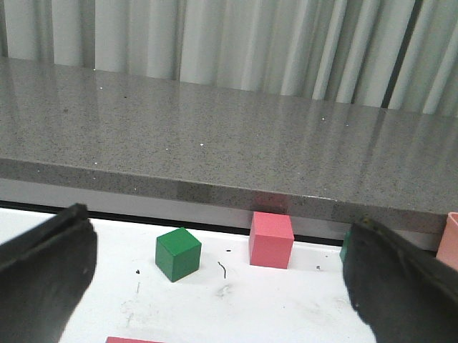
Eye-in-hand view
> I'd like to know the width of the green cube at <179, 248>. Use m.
Somewhere near 0.074 meters.
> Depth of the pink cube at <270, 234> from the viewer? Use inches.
Its depth is about 20.8 inches.
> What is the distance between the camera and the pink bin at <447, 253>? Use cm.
55.9 centimeters or so.
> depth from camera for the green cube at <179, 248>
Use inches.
About 19.4 inches.
